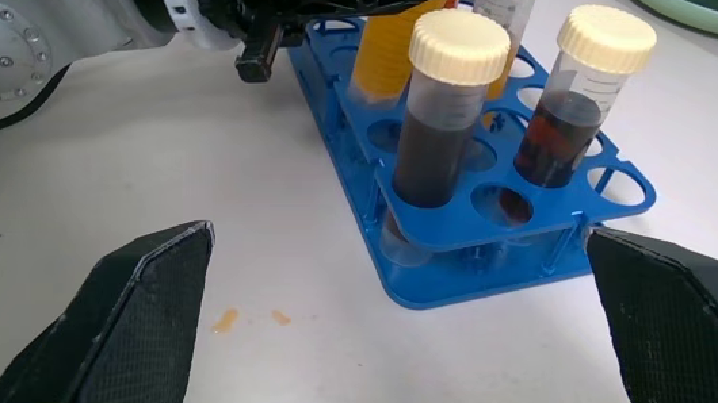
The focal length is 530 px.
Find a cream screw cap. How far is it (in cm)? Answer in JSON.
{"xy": [459, 48], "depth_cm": 17.9}
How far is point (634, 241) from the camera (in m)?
0.086
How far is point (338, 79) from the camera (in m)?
0.287
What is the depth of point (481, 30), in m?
0.187
